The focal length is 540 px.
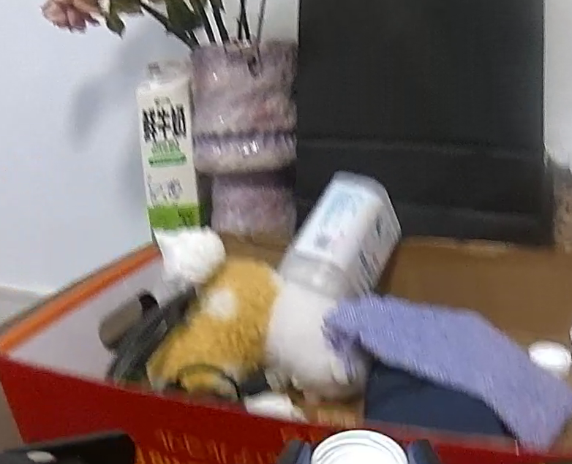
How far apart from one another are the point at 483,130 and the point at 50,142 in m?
0.74

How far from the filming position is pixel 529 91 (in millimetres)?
450

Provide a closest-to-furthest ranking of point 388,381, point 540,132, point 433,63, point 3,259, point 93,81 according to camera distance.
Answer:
point 388,381 < point 540,132 < point 433,63 < point 93,81 < point 3,259

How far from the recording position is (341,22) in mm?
528

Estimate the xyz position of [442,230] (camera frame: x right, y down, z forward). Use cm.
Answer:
(15.4, -0.3, 52.5)

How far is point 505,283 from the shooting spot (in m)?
0.37

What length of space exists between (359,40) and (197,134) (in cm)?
21.3

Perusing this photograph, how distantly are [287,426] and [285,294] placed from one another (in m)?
0.13

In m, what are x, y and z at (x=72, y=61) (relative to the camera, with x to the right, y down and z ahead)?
(-0.363, -0.298, 0.843)

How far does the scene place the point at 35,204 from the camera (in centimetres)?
96.8

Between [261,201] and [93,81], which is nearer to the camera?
[261,201]

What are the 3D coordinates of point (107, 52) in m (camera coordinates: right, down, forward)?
(-0.286, -0.291, 0.806)

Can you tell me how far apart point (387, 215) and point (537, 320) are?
13.8 cm

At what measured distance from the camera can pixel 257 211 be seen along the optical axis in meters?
0.63

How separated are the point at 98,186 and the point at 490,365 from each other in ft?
2.49

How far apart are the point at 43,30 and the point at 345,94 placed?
2.060ft

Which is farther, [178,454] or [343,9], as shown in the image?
[343,9]

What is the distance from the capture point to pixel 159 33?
0.76 metres

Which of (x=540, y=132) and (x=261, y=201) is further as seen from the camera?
(x=261, y=201)

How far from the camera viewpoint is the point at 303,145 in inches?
22.66

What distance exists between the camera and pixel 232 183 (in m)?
0.62

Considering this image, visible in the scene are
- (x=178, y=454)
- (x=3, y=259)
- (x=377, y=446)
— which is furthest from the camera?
(x=3, y=259)

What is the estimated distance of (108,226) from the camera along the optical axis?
35.03 inches
